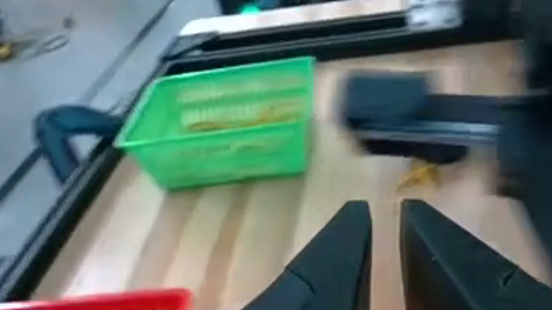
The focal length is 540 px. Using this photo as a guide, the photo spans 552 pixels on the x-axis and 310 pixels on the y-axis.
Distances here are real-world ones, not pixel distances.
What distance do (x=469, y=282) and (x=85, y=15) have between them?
430.1 centimetres

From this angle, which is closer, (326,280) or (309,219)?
(326,280)

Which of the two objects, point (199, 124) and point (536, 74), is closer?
point (536, 74)

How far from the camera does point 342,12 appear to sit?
2.260 feet

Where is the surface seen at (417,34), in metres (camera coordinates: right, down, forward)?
(0.155, -0.132, 0.571)

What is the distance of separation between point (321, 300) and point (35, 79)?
138.09 inches

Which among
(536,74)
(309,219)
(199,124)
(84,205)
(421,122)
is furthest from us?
(199,124)

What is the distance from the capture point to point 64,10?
421.0 centimetres

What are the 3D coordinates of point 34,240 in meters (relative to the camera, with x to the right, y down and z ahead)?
(-0.178, 0.063, 0.428)

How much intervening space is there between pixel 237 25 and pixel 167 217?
0.363 meters

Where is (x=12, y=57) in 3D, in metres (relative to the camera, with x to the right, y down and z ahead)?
(-1.667, -0.628, 3.634)

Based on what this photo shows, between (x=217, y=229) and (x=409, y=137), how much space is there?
0.796 feet

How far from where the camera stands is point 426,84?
0.179 m

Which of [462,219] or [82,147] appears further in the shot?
[82,147]

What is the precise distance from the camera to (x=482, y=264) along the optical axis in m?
0.074

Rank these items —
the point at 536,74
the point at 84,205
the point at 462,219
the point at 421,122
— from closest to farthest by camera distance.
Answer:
the point at 536,74
the point at 421,122
the point at 462,219
the point at 84,205

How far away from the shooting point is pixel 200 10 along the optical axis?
3651 millimetres

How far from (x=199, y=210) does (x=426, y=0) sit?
1.253 ft

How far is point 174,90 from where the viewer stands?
0.520 metres

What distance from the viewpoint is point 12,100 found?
3.051 meters

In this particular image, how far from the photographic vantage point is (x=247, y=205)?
427 millimetres

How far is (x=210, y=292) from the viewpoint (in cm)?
36.3

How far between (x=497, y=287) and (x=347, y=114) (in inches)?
4.81
